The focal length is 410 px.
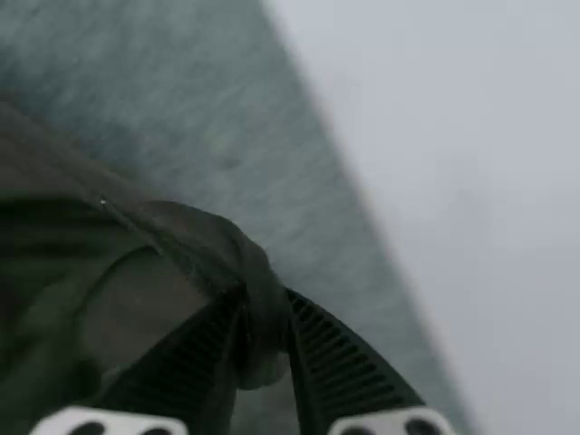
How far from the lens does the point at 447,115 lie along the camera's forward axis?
0.375m

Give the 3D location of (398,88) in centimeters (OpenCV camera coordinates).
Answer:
(9.6, -12.6, 39.7)

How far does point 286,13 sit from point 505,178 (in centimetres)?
27.0

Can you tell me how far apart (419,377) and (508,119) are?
11.43 inches

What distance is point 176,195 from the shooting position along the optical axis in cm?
33.0

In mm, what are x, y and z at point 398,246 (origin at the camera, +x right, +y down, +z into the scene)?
(114, 32, 470)

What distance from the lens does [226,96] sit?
0.368 meters

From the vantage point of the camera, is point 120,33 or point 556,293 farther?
point 556,293

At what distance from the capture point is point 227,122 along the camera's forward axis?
0.366 m

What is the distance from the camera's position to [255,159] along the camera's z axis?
0.376 meters

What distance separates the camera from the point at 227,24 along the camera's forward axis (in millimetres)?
380

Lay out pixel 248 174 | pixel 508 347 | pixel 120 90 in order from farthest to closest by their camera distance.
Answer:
pixel 508 347 > pixel 248 174 > pixel 120 90

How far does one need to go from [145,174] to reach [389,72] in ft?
0.802

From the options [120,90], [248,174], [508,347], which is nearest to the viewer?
[120,90]

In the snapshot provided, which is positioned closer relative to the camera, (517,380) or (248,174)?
(248,174)

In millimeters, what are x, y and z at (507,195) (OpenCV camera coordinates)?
(187, -20, 368)

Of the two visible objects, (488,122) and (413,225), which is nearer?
(488,122)

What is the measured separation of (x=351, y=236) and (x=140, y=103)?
0.236 metres

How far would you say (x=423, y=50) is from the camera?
1.194ft

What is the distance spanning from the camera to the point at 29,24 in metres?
0.287

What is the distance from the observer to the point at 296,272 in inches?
15.16

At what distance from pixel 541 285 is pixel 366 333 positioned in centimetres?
17.2

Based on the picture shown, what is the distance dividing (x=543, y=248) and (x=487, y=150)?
3.99 inches
